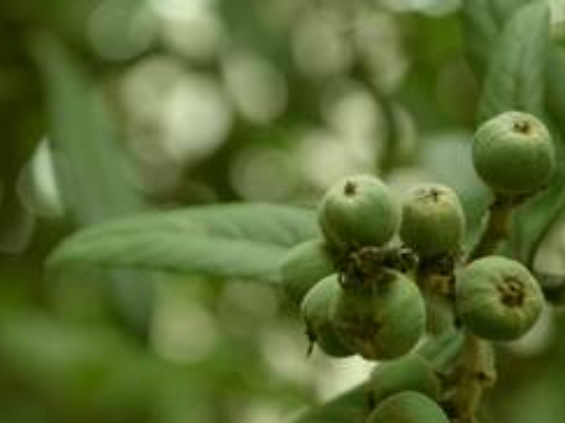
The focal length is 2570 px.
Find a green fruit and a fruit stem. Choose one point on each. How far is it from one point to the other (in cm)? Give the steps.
Green fruit: pixel (382, 317), depth ≈ 55.6 cm
Fruit stem: pixel (468, 384), depth ≈ 60.7 cm
Gap across the image ≈ 2.8 cm
Depth gap = 60.7 - 55.6 = 5.1 cm
Straight-line distance = √(gap across the image² + depth gap²) = √(2.8² + 5.1²) = 5.8 cm
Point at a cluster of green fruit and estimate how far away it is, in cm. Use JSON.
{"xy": [422, 289], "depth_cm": 58.2}
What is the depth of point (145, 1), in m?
1.232
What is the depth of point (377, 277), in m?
0.562
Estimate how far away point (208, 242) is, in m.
0.651
